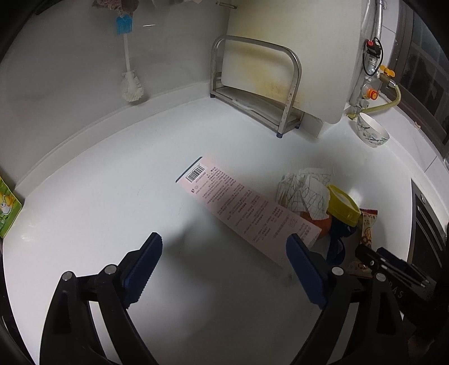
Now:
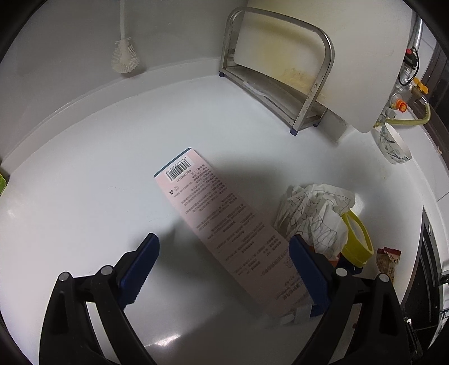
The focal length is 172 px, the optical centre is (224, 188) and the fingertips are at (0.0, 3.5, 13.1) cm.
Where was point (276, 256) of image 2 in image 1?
[281, 221]
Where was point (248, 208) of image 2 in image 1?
[254, 192]
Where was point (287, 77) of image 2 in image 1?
[267, 91]
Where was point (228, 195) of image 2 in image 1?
[237, 185]
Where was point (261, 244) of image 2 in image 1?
[268, 215]
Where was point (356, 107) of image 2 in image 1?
[325, 105]
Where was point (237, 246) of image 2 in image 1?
[251, 221]
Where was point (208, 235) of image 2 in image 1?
[227, 217]
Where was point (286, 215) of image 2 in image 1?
[283, 193]
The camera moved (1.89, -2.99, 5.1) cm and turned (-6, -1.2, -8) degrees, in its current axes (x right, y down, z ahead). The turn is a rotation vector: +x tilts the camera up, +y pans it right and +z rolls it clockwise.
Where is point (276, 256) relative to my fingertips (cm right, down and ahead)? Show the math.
Same point in image 1: (281, 221)
Lens distortion: too large to triangulate
Depth by eye ~ 12.8 cm
Right of the camera ~ 4.2 cm
Down from the camera ~ 5.6 cm
Offset = (right, down, depth) - fingertips = (4.2, 5.6, 12.8) - (0.0, 3.5, 13.1) = (4.2, 2.1, -0.3) cm
Between the fingers? no
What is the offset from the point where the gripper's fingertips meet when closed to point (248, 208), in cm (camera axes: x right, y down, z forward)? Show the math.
Same point in image 1: (254, 192)
Lens distortion: small
Without the rotation = (254, 192) rotated by (6, 1.2, 8) degrees = (258, 178)
Disparity in y = 178 - 208 = -30 px
Pixels from centre = 178 - 188 = -10 px
Depth = (focal length * move down - pixels from centre * move ahead) / disparity = (172 * (-2.99) - (-10) * 5.1) / (-30) = (-514.28 - (-51)) / (-30) = -463.28 / (-30) = 15.4 cm
Right of the camera = (x - centre x) * depth / focal length = (248 - 224) * 15.4 / 172 = 2.1 cm
Down from the camera = (y - centre y) * depth / focal length = (208 - 188) * 15.4 / 172 = 1.8 cm
Offset = (right, down, depth) - fingertips = (2.1, 1.8, 15.4) - (0.0, 3.5, 13.1) = (2.1, -1.7, 2.3) cm
Between the fingers? no
